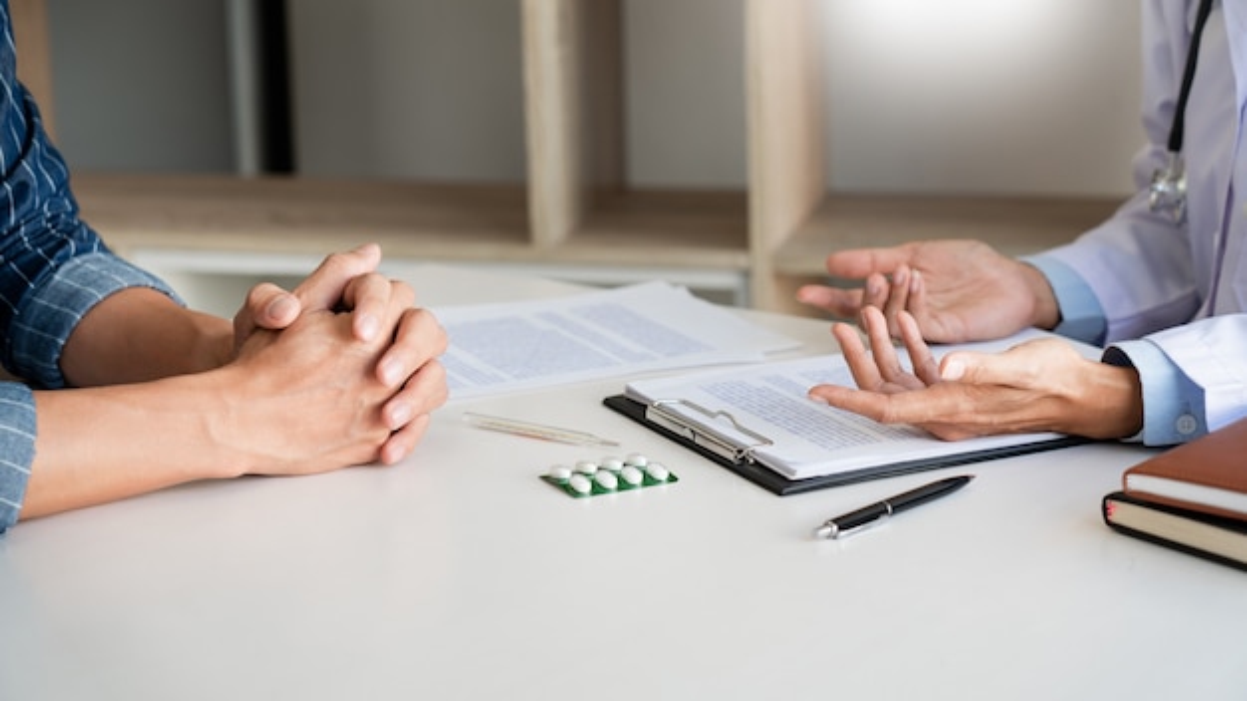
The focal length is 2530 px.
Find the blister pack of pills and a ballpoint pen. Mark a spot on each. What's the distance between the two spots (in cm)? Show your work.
Blister pack of pills: at (608, 474), depth ≈ 173.2 cm
Ballpoint pen: at (889, 506), depth ≈ 165.7 cm
Offset across the image ≈ 18.5 cm
Depth offset = 173.2 - 165.7 = 7.5 cm
Distance = √(offset across the image² + depth offset²) = √(18.5² + 7.5²) = 20.0 cm
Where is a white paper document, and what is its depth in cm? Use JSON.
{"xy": [801, 421], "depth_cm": 182.0}
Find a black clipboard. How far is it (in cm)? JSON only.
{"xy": [817, 482], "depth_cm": 171.3}
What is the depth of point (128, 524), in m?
1.678
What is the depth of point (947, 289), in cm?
218.3
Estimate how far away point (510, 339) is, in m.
2.110
